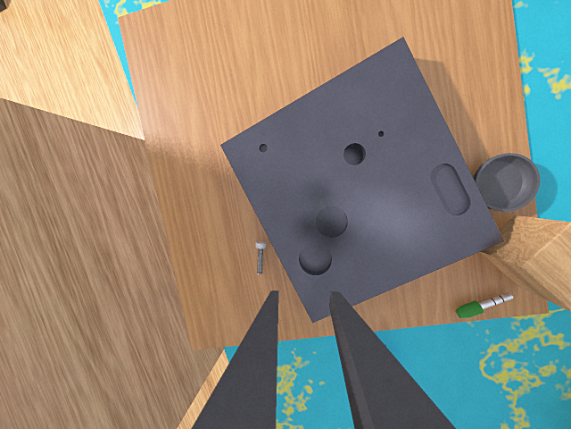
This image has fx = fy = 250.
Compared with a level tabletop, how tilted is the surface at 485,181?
0 deg
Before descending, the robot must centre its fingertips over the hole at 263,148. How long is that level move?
9 cm
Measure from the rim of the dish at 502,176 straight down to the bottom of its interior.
1 cm
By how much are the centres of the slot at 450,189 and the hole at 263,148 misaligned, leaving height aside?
17 cm
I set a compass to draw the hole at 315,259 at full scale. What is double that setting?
3 cm
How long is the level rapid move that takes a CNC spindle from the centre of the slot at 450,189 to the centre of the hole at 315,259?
13 cm
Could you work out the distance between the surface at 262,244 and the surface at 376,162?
13 cm
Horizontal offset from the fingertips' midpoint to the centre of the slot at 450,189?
12 cm
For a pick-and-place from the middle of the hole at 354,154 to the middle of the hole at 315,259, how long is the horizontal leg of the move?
10 cm
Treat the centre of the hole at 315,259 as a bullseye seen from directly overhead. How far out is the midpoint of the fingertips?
2 cm
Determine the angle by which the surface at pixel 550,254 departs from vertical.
90 deg
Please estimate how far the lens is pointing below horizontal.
81 deg
